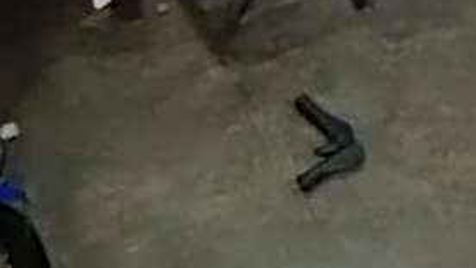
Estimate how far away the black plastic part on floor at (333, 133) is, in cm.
175.0
